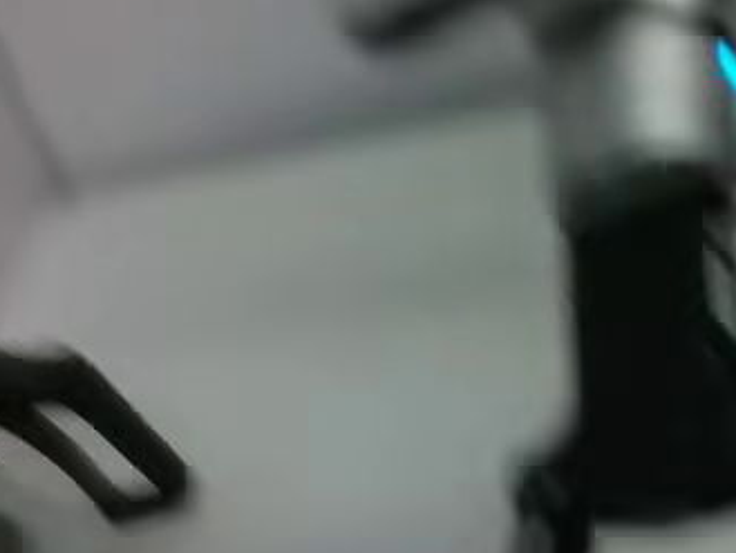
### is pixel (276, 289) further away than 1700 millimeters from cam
no

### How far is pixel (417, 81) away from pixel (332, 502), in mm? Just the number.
362

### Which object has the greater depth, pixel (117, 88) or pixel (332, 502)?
pixel (117, 88)

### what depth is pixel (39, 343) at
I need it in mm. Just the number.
772

